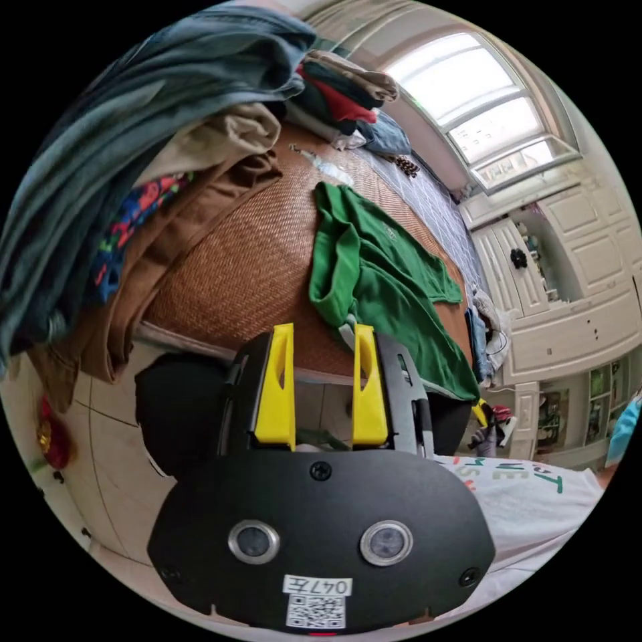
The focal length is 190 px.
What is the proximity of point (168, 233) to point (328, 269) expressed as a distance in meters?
0.324

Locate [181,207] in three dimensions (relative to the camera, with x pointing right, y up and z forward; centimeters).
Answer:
(-22.7, 19.1, 21.6)

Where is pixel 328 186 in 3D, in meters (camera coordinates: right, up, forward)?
(0.016, 0.404, 0.457)

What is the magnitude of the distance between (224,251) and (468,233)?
3.836 m

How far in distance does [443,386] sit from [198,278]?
92.6cm

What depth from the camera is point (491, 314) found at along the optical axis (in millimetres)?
1591

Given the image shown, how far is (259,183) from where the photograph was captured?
358 millimetres

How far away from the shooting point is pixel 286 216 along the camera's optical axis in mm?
388

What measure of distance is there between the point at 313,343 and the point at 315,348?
1.2 centimetres

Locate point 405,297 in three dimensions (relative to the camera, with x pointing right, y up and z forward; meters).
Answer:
(0.264, 0.090, 0.560)

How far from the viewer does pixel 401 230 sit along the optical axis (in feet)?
2.417

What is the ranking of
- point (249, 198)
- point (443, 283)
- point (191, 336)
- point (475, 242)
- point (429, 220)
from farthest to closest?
point (475, 242)
point (429, 220)
point (443, 283)
point (249, 198)
point (191, 336)

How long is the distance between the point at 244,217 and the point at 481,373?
1.825 metres

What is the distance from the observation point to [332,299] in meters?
0.363

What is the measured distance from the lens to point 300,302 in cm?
37.4

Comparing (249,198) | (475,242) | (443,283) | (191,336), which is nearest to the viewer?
(191,336)

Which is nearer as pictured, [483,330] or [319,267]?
[319,267]

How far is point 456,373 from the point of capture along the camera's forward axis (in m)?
0.819

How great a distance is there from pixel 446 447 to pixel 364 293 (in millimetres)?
890

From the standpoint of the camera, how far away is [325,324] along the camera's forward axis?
1.339 feet

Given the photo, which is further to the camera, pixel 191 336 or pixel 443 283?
pixel 443 283

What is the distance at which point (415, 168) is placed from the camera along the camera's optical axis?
1267mm

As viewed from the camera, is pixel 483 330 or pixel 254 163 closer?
pixel 254 163
